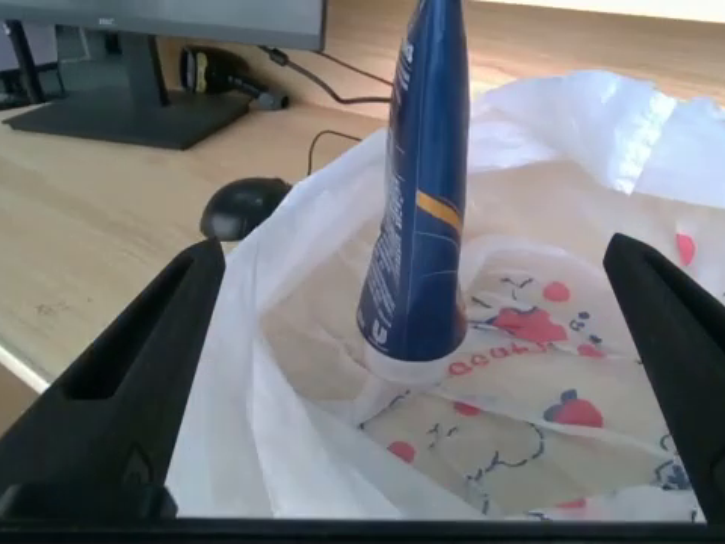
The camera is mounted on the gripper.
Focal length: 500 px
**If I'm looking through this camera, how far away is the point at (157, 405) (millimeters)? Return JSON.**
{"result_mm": 83}

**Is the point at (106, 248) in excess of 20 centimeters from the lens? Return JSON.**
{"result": true}

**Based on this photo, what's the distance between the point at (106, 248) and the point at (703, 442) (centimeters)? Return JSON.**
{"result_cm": 40.0}

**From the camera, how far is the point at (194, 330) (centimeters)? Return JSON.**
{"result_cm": 9.9}

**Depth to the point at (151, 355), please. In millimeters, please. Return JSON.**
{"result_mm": 82}

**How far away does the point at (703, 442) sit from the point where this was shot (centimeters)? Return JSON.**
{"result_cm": 8.1}

